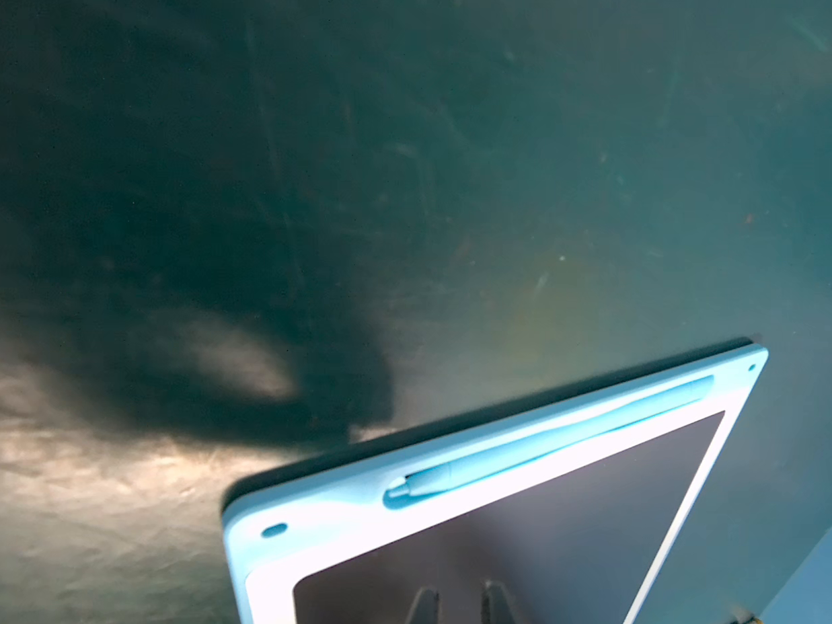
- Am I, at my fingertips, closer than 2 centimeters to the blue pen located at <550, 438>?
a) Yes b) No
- b) No
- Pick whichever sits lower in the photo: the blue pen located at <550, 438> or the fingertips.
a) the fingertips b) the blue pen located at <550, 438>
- a) the fingertips
